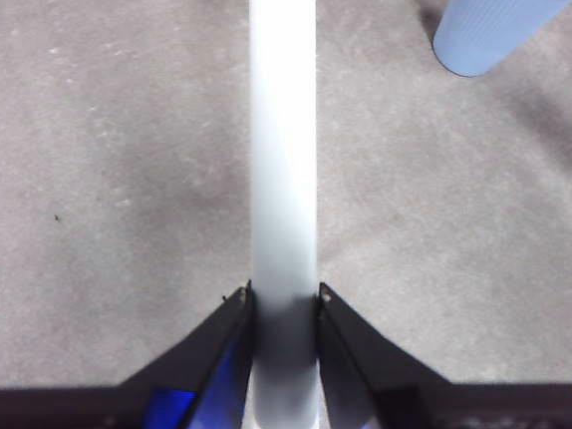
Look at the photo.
Pixel (x=84, y=329) and the cup at (x=496, y=17): distance in cm? Number only.
=> 34.7
Roughly how far is pixel (x=243, y=366) from pixel (x=81, y=116) in the actual scene in cm? Number only.
=> 28.3
what is distance between pixel (x=65, y=299) and pixel (x=65, y=317)
Use cm. Number only.
=> 1.1
Estimate the camera's range to the cup at (x=496, y=17). Use cm. Number only.
=> 31.9
65 centimeters — is pixel (x=84, y=329) closer than that to the camera?
=> yes
